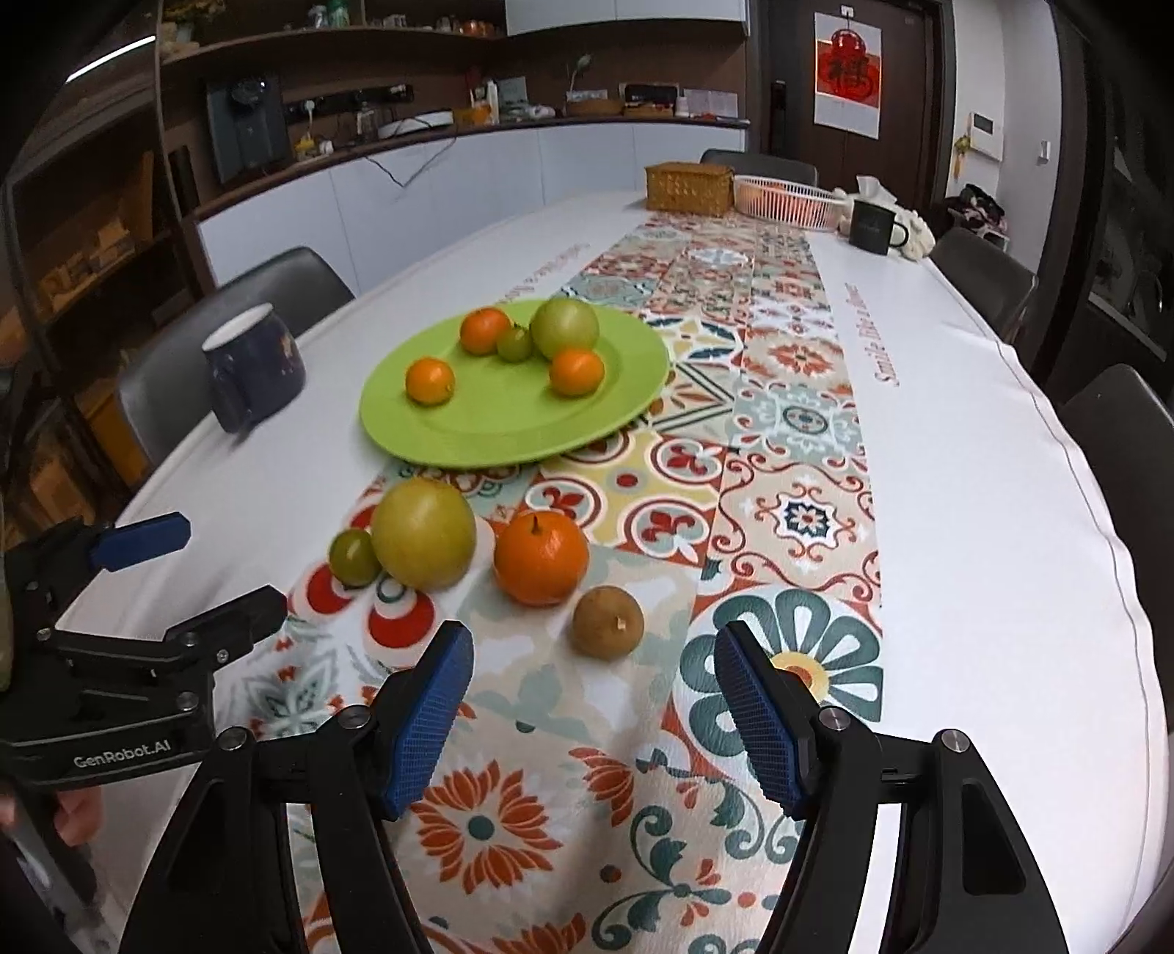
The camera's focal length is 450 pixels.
At a constant speed, which of the dark blue mug or the large yellow-green fruit located at (424,533) would the camera reach later if heading straight for it?
A. the large yellow-green fruit
B. the dark blue mug

B

For the longest reach from an image edge to the dark blue mug, should the arm enter from the right or left edge?
A. right
B. left

A

To grab the brown kiwi-like fruit located at (607,622) from the side while staying clear of the dark blue mug, approach from its right or left side, camera's view?
A. left
B. right

B

If the two objects were actually the same size, which would look bigger in the image, the small green fruit located at (354,556) or the dark blue mug?
A. the small green fruit
B. the dark blue mug

A

In a selfie-style mirrored version of this photo, is the small green fruit located at (354,556) on the right side?
A. yes
B. no

A

